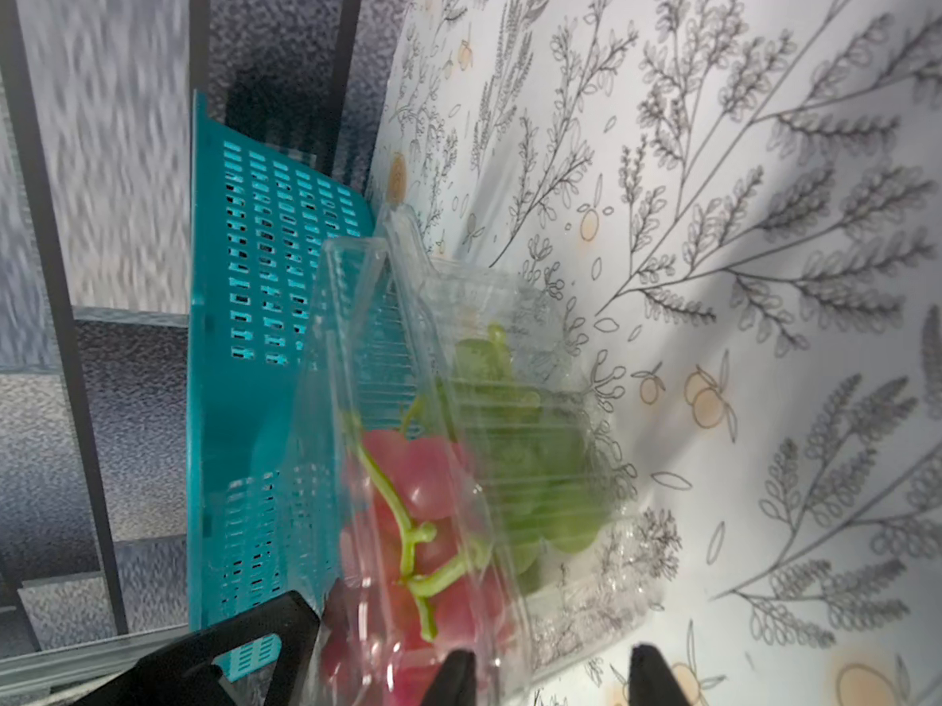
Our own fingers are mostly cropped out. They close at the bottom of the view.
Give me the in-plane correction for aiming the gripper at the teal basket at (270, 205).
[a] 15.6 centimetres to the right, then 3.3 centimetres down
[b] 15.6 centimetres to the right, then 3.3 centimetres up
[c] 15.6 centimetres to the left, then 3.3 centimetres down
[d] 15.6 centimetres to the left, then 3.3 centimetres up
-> [d]
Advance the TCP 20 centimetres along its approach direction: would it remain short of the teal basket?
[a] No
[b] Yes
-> [b]
